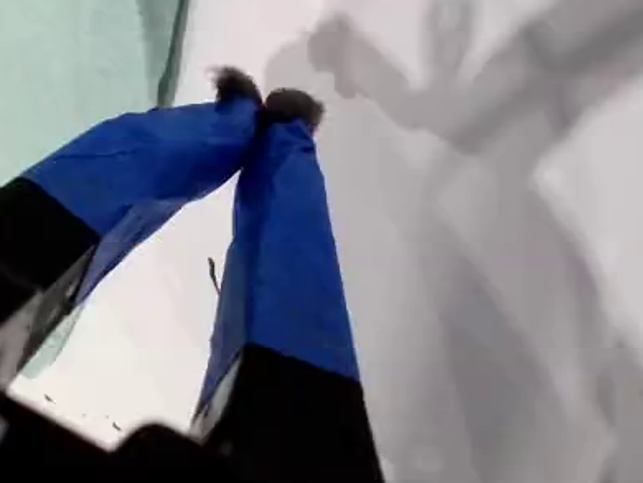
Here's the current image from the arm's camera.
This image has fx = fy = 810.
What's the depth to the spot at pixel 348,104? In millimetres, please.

Close to 175 mm.

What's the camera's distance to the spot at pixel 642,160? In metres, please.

0.139 m from the camera.

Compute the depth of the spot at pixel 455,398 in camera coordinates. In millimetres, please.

Approximately 177 mm.

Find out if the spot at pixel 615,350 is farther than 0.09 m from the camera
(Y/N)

Y

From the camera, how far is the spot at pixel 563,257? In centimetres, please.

Roughly 15.4 cm.

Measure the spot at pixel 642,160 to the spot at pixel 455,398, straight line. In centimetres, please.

Best guess: 6.5 cm.

